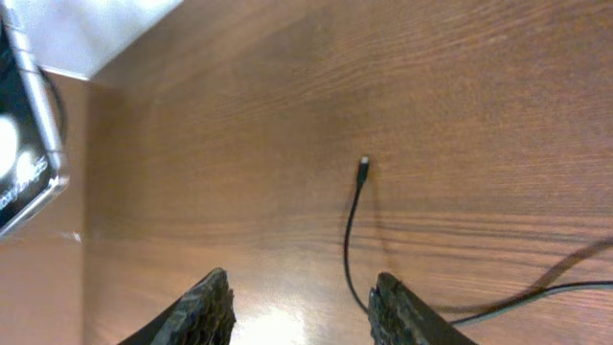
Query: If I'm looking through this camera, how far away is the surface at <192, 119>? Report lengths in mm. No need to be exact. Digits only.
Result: 509
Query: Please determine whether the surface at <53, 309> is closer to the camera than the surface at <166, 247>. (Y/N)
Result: N
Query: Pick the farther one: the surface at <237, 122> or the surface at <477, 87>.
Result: surface at <237, 122>
